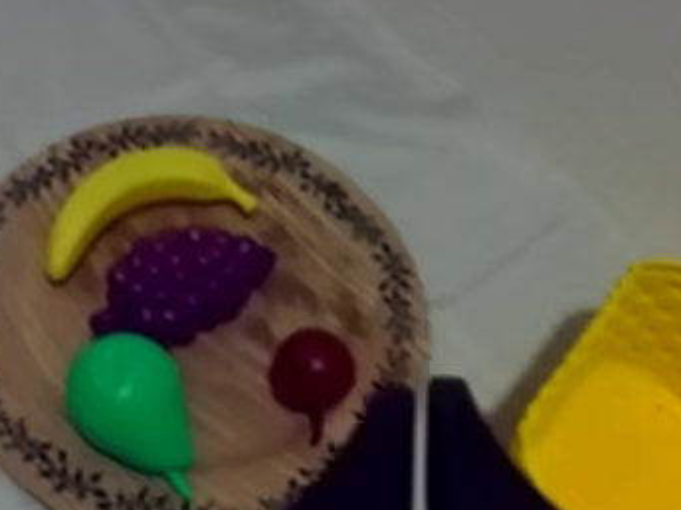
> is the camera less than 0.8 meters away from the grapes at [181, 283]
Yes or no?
yes
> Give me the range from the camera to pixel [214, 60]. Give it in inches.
23.7 inches
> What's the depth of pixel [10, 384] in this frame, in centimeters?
41.2 centimeters
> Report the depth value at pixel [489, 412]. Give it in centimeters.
48.2 centimeters
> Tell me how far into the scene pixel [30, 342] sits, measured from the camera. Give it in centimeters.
43.4 centimeters
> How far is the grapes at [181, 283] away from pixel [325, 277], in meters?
0.114 meters
